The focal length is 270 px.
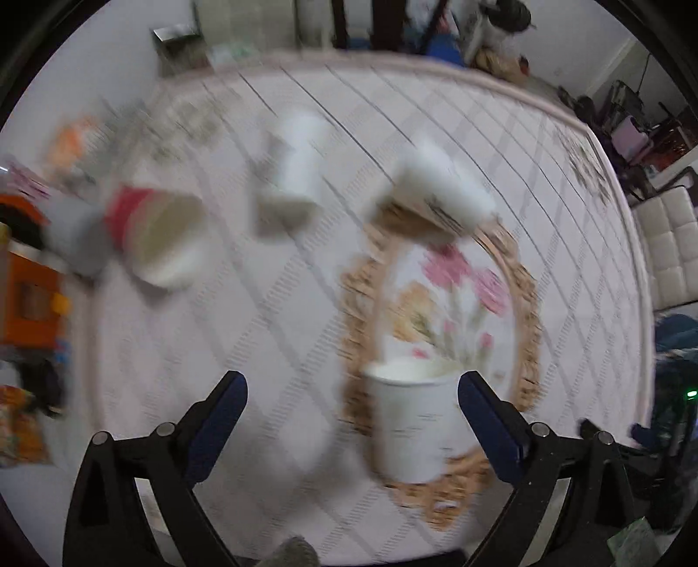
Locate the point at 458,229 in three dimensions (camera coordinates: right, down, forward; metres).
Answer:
(0.096, -0.058, 0.219)

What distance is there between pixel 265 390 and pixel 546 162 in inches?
19.16

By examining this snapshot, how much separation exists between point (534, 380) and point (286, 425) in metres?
0.262

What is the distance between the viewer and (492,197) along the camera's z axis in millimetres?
271

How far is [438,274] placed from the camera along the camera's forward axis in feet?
0.818

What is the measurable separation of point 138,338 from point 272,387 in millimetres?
166

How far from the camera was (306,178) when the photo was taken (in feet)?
0.690

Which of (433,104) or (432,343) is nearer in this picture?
(432,343)

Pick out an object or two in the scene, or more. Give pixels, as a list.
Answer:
- white paper cup (415, 423)

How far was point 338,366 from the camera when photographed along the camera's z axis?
0.753 ft

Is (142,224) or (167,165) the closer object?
(142,224)

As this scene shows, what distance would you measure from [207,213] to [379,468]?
12.32 inches

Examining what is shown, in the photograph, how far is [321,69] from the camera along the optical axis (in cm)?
30.4

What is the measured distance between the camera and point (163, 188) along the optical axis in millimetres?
256

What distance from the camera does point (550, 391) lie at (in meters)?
0.232

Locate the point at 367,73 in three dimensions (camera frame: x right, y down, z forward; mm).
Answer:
(25, -339, 305)

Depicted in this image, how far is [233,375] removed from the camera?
103mm

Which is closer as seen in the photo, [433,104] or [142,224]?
[142,224]
